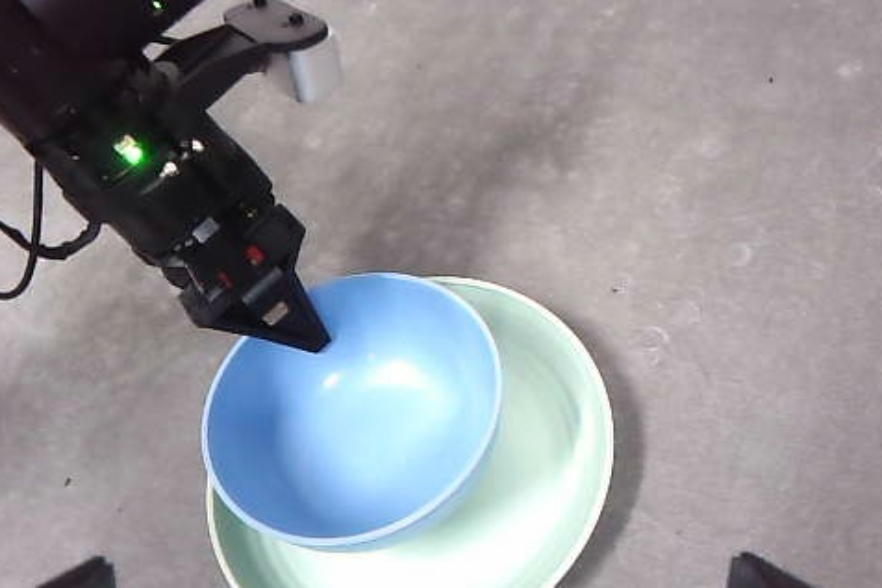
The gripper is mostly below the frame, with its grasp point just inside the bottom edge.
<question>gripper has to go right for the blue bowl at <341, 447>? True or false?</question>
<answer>False.</answer>
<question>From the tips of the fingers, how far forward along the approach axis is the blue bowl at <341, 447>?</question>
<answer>About 273mm.</answer>
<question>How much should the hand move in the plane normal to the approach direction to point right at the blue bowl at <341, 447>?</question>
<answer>40mm to the left, 110mm down.</answer>
